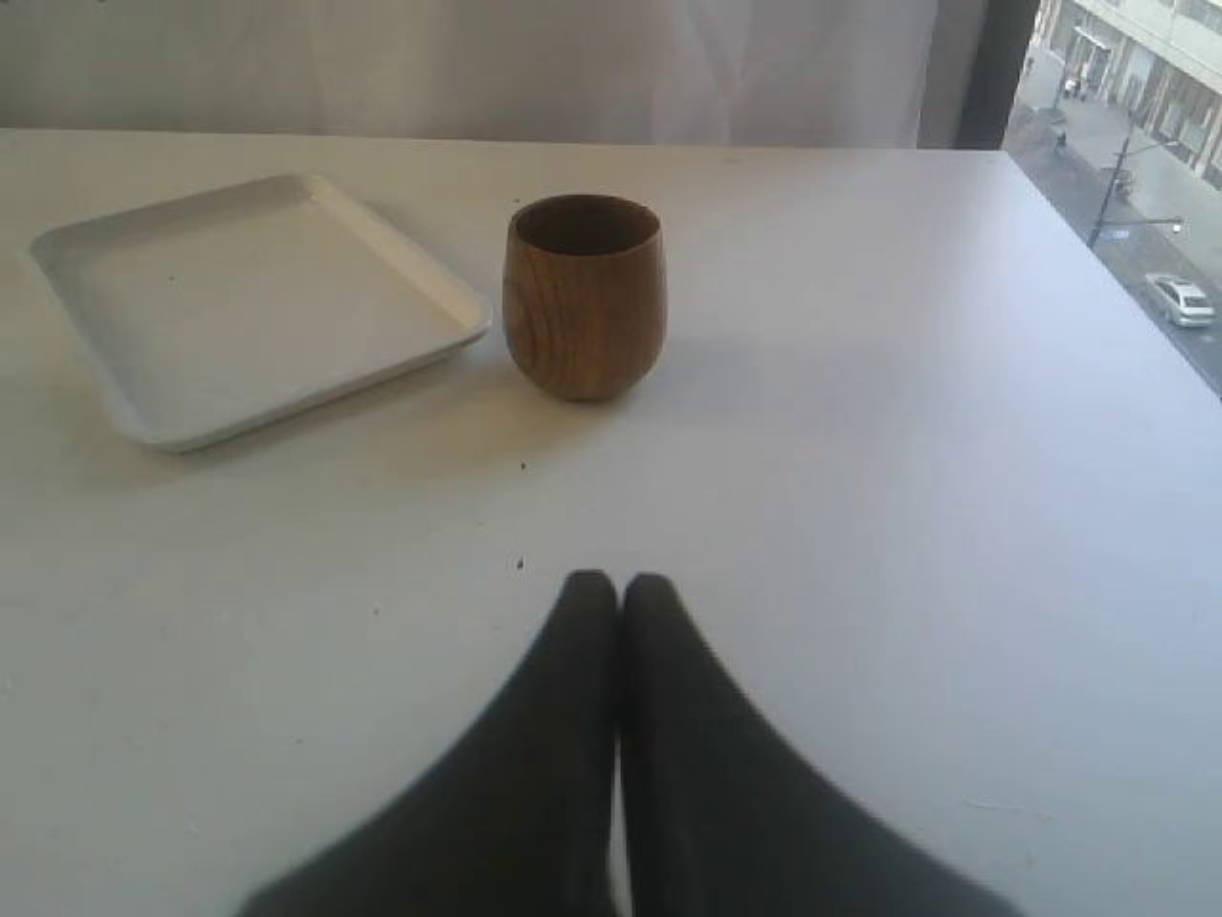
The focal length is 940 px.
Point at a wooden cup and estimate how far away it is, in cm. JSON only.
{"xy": [587, 295], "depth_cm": 42.0}
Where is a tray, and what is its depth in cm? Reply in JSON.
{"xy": [251, 308], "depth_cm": 52.4}
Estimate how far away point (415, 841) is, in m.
0.064
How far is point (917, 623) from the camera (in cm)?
35.3
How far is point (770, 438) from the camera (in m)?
0.446
